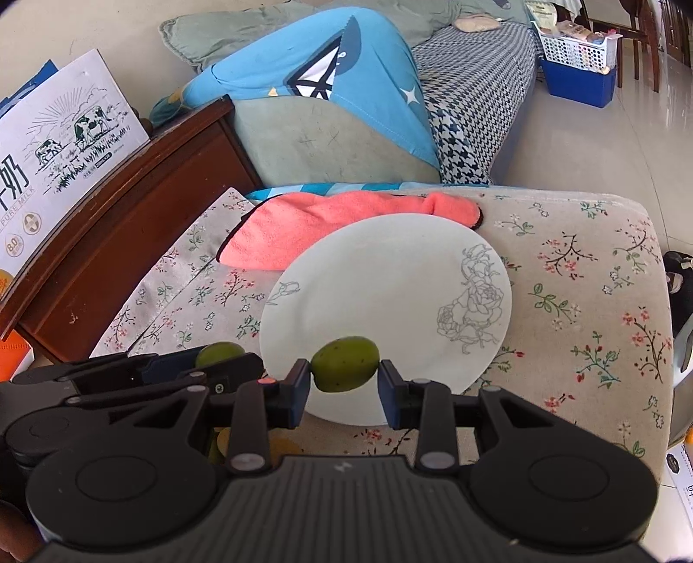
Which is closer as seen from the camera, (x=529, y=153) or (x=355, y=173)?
(x=355, y=173)

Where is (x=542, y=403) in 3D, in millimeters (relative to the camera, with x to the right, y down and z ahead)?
(127, 70, 166)

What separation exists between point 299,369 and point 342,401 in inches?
3.84

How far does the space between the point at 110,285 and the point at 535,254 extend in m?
0.503

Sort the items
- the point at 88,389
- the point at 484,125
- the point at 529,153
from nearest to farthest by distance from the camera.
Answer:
1. the point at 88,389
2. the point at 484,125
3. the point at 529,153

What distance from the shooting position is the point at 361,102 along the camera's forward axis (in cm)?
33.0

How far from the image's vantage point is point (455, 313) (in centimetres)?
22.8

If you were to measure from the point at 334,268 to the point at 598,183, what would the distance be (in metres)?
0.929

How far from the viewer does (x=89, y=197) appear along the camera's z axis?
315mm

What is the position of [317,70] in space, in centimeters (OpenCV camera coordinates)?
(-2.9, -26.5, 32.0)

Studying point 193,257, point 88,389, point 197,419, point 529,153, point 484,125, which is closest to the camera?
point 197,419

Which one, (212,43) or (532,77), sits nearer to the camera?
(212,43)

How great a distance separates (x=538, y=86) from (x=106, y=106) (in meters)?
1.876

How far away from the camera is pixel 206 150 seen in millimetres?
442

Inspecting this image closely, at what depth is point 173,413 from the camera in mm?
75

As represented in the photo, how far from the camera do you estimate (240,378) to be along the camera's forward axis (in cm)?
16.1

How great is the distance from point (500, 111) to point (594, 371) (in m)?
0.700

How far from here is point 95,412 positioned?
9.0cm

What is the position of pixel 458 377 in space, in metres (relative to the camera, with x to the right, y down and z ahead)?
(0.072, 0.053, 0.188)

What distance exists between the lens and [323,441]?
7.88 inches

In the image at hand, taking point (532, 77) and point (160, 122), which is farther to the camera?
point (532, 77)

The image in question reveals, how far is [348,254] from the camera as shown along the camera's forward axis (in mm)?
307

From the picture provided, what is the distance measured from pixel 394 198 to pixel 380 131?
0.306 ft
